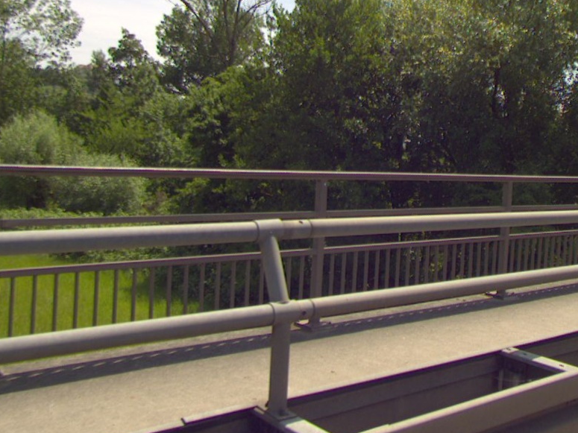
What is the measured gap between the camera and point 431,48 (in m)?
25.4

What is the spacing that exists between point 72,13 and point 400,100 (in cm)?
4285

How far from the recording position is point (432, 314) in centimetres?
2556

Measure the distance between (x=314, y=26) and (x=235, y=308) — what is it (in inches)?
414

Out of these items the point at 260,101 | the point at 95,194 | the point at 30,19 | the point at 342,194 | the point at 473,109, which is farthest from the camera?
the point at 30,19

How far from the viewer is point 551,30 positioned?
24.4 metres

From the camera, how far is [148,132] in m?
51.2

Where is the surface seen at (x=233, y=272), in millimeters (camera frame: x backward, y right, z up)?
(-30680, -2218, -2196)

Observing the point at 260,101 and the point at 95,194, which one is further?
the point at 95,194

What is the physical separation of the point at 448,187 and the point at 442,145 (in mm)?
1843

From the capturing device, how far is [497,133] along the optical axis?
73.9 ft

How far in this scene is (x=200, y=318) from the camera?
87.0ft

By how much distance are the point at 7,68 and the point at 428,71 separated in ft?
147

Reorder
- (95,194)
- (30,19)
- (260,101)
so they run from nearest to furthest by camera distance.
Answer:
1. (260,101)
2. (95,194)
3. (30,19)

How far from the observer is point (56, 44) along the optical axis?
60072mm

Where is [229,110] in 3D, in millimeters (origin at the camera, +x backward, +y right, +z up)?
(-31666, -2495, 4336)

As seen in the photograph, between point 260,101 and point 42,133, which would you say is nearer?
point 260,101

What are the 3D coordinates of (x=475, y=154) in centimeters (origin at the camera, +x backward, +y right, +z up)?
(-2485, 641, 202)

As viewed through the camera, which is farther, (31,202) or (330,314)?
(31,202)

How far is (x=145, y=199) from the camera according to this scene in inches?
1782

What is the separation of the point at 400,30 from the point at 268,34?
536 cm

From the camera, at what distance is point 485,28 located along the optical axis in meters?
21.5

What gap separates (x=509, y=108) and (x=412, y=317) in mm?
7473
